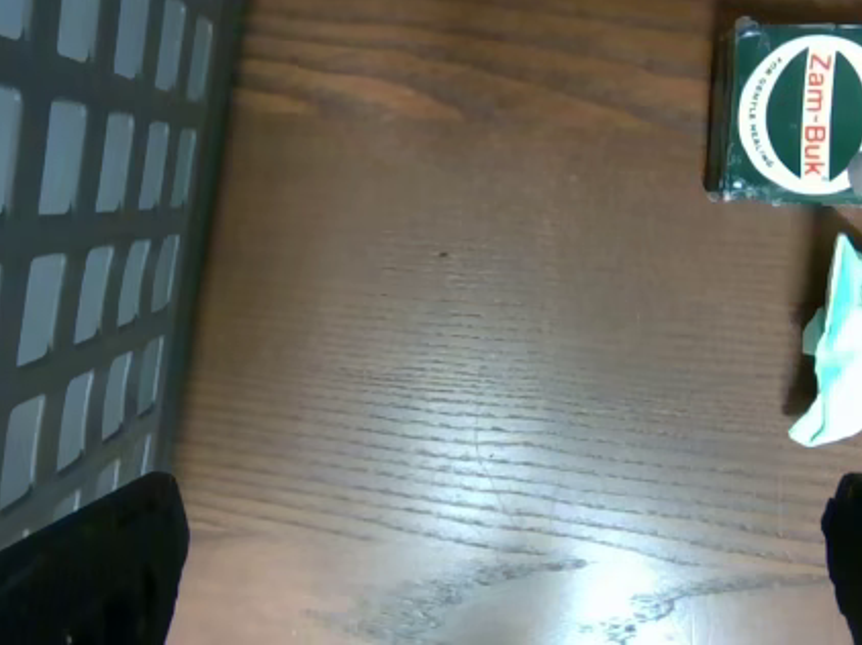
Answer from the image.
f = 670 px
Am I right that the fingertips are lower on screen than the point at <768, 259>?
Yes.

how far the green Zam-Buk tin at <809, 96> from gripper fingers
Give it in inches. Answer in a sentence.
The green Zam-Buk tin at <809, 96> is located 7.9 in from the end effector's fingertips.

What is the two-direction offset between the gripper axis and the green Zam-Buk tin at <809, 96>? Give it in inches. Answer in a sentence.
It's 4.3 in to the right and 1.1 in up in the gripper's frame.

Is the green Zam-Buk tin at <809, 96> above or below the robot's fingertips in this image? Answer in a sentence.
In the image, the green Zam-Buk tin at <809, 96> is above the robot's fingertips.

